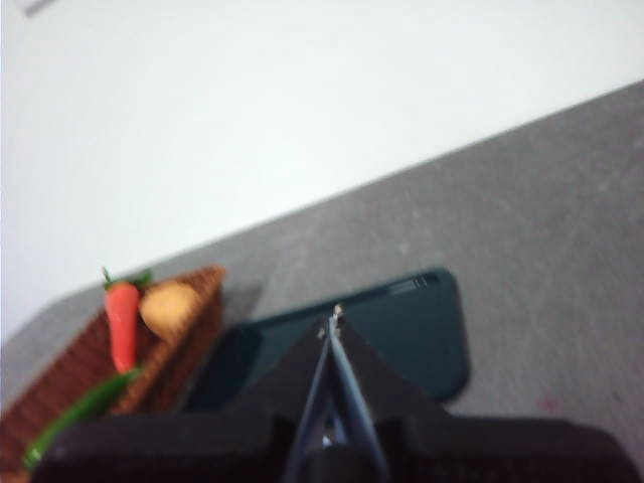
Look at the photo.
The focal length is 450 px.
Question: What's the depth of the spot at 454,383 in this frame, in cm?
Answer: Approx. 32 cm.

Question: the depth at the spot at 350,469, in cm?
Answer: Approx. 8 cm.

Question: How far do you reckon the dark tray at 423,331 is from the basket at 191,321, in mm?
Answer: Approx. 235 mm.

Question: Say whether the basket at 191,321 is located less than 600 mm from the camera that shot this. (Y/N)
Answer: Y.

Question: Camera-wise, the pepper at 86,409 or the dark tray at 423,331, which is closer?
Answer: The dark tray.

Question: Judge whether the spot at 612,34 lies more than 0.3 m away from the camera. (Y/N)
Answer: Y.

